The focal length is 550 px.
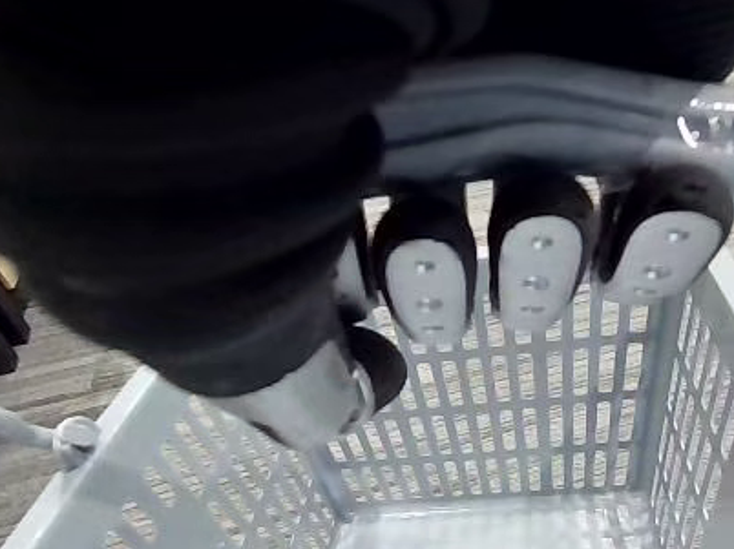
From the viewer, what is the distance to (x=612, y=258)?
0.09 meters

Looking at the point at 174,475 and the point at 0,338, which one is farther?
the point at 0,338

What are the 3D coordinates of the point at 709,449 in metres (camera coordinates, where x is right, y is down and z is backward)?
(0.141, 0.072, -0.206)

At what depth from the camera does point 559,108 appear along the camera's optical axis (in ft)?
0.24

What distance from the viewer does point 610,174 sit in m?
0.08

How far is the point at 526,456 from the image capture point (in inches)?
12.96

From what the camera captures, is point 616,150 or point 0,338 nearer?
point 616,150

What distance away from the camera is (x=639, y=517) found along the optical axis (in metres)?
0.31

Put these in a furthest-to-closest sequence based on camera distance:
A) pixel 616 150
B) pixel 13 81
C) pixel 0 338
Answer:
pixel 0 338
pixel 616 150
pixel 13 81

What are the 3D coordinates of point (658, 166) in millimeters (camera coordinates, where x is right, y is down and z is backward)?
(41, -15, -75)

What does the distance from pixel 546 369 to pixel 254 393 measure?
242 mm

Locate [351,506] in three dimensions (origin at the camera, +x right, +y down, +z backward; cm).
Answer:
(-1.0, 15.6, -36.0)

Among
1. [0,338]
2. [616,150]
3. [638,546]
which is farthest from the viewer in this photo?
[0,338]

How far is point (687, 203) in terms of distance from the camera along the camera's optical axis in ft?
0.24

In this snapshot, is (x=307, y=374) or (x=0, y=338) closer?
(x=307, y=374)

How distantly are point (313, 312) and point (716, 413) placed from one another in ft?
0.65

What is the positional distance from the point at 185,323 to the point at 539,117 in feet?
0.17

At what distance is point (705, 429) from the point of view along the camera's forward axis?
210 mm

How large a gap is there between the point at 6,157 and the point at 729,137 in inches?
3.17

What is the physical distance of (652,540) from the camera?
300mm

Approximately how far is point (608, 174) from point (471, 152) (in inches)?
0.82

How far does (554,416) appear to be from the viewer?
32.7 centimetres

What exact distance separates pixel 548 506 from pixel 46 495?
281 mm
